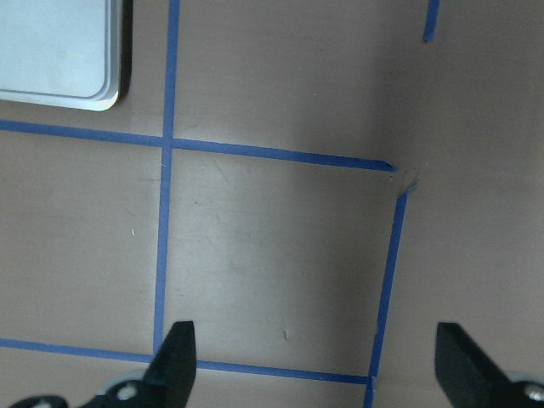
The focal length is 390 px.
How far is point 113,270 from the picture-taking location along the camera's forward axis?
0.407 metres

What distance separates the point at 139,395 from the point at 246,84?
31.8cm

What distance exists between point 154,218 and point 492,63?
14.25 inches

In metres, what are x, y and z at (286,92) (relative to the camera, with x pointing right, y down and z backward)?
(0.010, -0.106, -0.376)

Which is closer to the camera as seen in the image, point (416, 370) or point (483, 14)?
point (483, 14)

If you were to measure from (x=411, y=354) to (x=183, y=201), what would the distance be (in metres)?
0.294

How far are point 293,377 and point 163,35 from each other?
0.375m

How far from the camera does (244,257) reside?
1.331 ft

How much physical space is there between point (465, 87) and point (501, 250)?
171 mm

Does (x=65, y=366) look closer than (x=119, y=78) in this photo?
No

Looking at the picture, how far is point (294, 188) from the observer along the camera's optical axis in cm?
39.3

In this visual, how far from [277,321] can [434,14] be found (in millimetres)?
339

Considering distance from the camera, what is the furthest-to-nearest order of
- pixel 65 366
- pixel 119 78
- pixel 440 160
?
pixel 65 366 > pixel 440 160 > pixel 119 78

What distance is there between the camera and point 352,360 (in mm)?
428

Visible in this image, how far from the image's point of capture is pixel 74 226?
398 millimetres

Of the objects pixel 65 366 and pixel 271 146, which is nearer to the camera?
pixel 271 146

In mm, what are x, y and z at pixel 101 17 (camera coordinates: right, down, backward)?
(-159, -170, -358)

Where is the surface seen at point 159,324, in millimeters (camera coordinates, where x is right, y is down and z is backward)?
(-124, 129, -418)

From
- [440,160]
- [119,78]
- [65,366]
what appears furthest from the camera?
[65,366]

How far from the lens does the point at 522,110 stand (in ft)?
1.249

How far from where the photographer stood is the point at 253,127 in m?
0.382

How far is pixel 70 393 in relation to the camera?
0.433m

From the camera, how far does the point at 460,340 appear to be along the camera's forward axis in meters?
0.130
